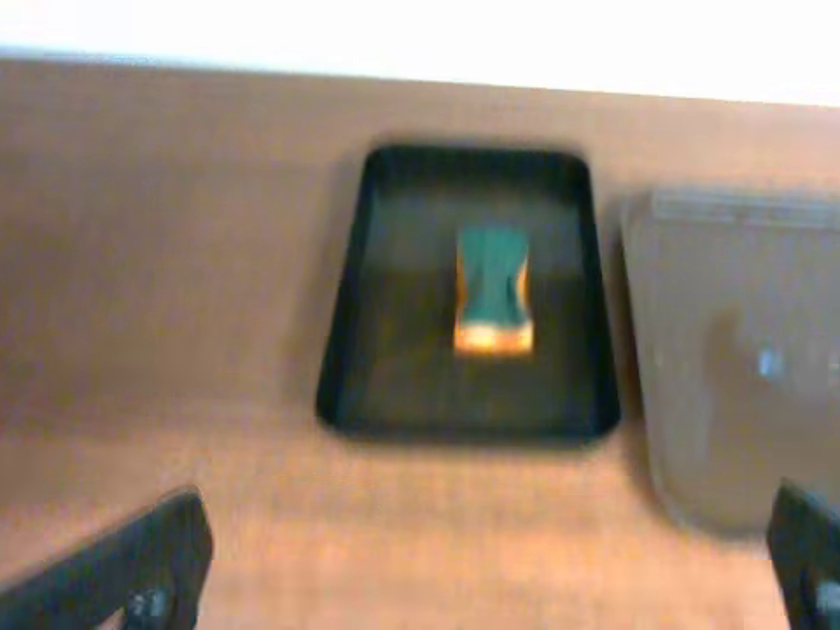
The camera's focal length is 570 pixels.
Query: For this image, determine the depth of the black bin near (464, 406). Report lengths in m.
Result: 0.379 metres.
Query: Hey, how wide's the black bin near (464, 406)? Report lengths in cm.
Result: 19.3 centimetres.
